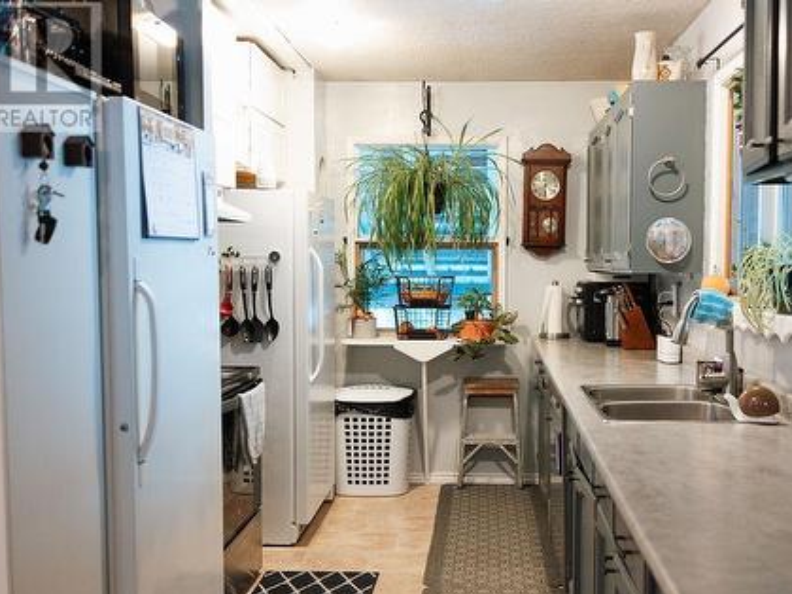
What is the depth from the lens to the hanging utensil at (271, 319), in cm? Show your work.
Edges: (271, 264), (272, 341)
Actual size across the view ≈ 37.3 cm
Apparent size = √((272 − 271)² + (341 − 264)²) = 77 px
Focal length ≈ 790 px
Depth = focal length × actual size / apparent size = 790 × 37.3 / 77 = 382.7 cm
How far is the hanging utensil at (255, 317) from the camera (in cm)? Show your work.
Edges: (255, 266), (258, 342)
Actual size across the view ≈ 36.7 cm
Apparent size = √((258 − 255)² + (342 − 266)²) = 76 px
Depth = focal length × actual size / apparent size = 790 × 36.7 / 76 = 381.5 cm
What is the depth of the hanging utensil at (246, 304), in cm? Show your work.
Edges: (246, 269), (249, 343)
Actual size across the view ≈ 35.1 cm
Apparent size = √((249 − 246)² + (343 − 269)²) = 74 px
Depth = focal length × actual size / apparent size = 790 × 35.1 / 74 = 374.7 cm
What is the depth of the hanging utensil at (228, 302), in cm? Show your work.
Edges: (230, 265), (230, 338)
Actual size across the view ≈ 34.5 cm
Apparent size = 338 − 265 = 73 px
Depth = focal length × actual size / apparent size = 790 × 34.5 / 73 = 373.4 cm
